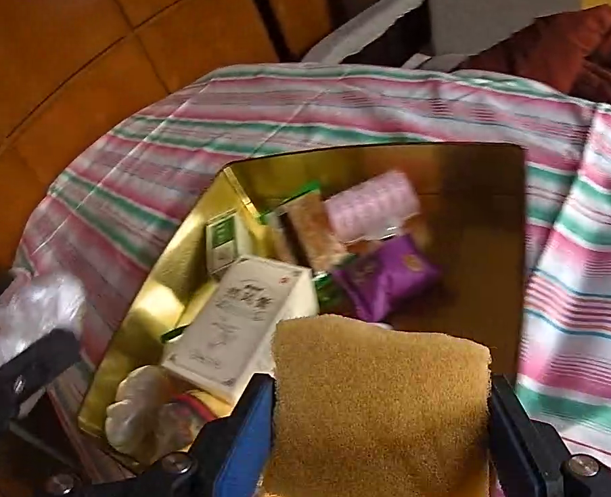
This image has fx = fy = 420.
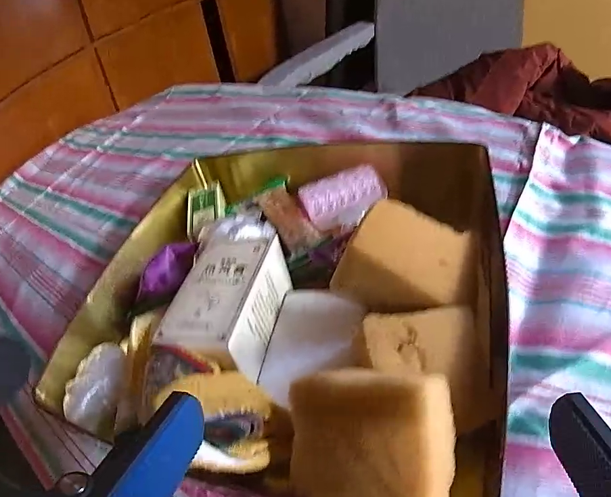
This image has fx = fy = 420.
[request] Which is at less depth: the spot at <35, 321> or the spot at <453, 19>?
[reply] The spot at <35, 321>
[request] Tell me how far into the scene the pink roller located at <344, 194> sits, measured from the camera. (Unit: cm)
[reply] 32.9 cm
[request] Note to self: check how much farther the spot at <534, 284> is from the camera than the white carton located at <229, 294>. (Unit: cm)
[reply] 3.8 cm
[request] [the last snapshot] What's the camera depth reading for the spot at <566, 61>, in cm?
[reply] 50.5 cm
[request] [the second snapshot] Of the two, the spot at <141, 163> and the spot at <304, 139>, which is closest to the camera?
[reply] The spot at <304, 139>
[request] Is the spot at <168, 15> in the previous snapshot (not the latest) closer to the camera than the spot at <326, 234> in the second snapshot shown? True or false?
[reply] False
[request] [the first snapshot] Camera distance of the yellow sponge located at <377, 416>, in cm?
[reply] 9.7 cm
